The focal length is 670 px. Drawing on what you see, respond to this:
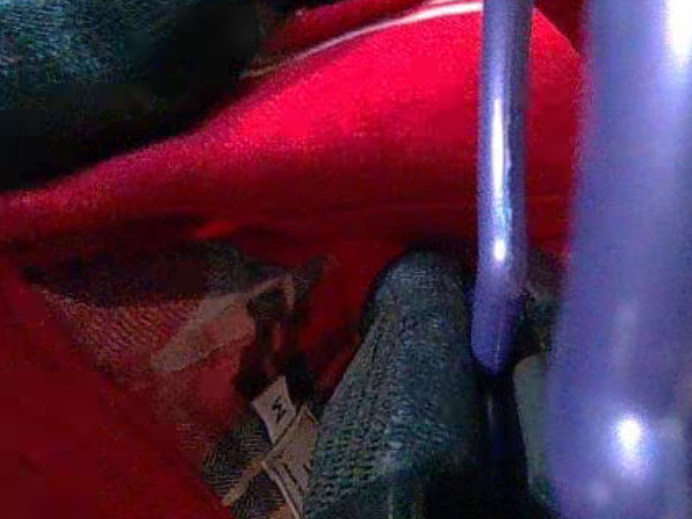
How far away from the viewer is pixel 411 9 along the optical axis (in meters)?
0.108

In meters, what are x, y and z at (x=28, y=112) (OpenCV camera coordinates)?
(-0.036, -0.017, 0.080)

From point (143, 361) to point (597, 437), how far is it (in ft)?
0.201

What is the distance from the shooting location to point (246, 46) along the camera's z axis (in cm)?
10.1

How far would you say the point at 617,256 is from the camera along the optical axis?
0.059m

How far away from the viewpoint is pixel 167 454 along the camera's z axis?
0.096 metres

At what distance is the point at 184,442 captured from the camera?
0.100m

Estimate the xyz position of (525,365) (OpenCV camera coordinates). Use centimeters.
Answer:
(1.8, 1.1, 6.6)

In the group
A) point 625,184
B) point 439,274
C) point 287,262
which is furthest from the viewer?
point 287,262

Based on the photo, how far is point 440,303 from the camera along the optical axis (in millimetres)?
71

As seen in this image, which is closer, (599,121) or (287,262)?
(599,121)

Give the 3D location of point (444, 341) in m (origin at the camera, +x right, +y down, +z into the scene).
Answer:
(0.010, 0.008, 0.066)

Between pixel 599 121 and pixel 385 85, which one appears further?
pixel 385 85

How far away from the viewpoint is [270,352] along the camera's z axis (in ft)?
0.356

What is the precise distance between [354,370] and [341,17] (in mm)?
64

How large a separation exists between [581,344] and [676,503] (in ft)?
0.056

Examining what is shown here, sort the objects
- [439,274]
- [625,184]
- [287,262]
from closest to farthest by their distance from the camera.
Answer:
[625,184], [439,274], [287,262]

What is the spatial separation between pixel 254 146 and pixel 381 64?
0.023m

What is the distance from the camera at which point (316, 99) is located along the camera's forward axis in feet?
0.297

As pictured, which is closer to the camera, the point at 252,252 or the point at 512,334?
the point at 512,334

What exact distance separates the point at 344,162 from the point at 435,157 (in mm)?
13

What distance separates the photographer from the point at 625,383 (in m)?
0.061
